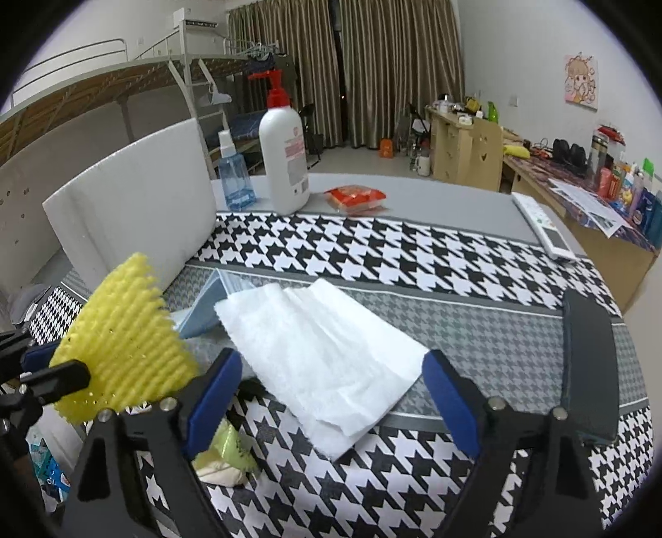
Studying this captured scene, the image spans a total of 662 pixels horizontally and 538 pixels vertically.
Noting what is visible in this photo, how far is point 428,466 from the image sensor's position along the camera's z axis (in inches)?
4.26

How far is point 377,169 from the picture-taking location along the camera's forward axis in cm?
248.6

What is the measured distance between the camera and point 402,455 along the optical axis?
4.56 inches

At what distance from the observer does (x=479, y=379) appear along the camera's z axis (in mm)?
144

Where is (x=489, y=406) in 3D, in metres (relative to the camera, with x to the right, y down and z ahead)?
(0.051, 0.041, 0.064)

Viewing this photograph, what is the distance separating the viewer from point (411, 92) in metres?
2.510

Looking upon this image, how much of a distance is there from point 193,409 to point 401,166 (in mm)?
2952

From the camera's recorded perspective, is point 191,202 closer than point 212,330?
No

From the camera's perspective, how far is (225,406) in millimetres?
84

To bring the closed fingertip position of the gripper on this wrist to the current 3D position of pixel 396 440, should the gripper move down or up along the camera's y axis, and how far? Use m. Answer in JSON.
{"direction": "down", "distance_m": 0.055}

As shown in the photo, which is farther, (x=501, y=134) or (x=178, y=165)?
(x=501, y=134)

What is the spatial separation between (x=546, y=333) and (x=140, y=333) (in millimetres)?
286

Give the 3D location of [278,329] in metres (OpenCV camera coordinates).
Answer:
(-0.031, 0.028, 0.143)

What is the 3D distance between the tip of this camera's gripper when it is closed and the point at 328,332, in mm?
34

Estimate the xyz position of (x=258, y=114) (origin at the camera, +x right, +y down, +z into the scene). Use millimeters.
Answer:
(-1004, -2301, 2822)

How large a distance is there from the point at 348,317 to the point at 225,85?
4.142 m

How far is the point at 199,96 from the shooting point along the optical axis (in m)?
1.438

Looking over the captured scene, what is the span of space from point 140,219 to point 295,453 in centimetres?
23.3

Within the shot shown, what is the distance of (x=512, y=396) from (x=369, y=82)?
359.7cm

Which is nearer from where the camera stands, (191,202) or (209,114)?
(191,202)

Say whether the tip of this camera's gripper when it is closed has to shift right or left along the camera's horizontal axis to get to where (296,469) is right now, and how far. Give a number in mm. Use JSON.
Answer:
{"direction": "left", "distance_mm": 21}

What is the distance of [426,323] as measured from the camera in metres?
0.184

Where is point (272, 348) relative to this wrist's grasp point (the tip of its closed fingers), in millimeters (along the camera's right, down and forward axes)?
(-34, 0, 3)

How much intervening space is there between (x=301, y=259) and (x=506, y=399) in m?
0.220

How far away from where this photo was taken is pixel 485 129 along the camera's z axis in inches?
28.30

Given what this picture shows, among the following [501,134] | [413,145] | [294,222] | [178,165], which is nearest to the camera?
[178,165]

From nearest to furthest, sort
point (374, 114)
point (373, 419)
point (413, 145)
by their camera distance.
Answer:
point (373, 419)
point (413, 145)
point (374, 114)
